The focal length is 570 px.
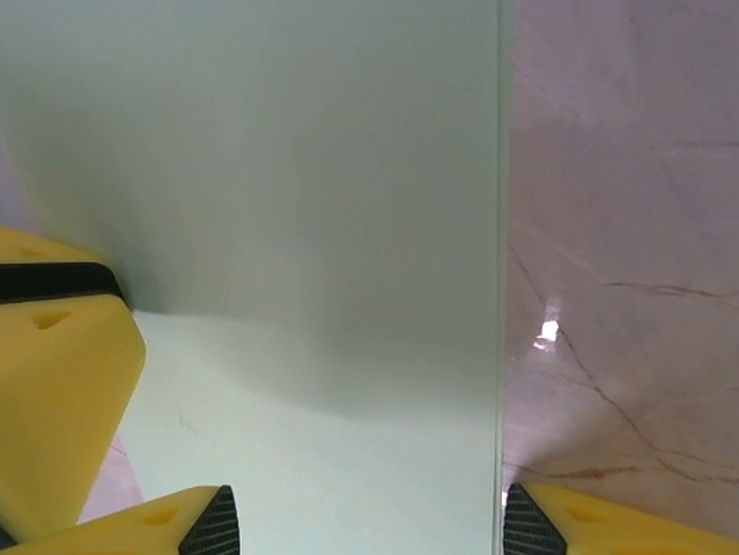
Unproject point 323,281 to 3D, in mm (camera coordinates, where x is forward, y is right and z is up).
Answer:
(89, -7, -1)

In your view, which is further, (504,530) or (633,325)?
(504,530)

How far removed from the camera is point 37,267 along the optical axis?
0.339 feet

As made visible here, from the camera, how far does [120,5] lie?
3.32 inches

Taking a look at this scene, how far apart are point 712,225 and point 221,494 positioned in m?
0.074

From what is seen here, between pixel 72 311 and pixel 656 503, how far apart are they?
0.307ft

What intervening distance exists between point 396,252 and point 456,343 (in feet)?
0.052

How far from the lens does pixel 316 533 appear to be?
0.396ft

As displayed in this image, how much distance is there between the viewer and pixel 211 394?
115 mm

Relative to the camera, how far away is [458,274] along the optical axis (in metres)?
0.078

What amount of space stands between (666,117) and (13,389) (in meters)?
0.084

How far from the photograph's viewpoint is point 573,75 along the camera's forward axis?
62 millimetres

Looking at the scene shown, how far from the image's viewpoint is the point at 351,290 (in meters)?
0.088

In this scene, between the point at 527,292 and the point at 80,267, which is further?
the point at 80,267

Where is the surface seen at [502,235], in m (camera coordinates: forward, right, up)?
(0.073, 0.017, 0.005)

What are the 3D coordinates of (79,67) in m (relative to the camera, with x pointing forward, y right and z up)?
(0.093, -0.047, 0.034)

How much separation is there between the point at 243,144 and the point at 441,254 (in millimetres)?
34

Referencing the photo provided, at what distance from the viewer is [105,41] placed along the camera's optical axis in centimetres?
8.8

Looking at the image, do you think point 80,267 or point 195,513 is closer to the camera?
point 195,513

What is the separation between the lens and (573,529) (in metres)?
0.072

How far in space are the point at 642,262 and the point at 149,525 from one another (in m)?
0.071
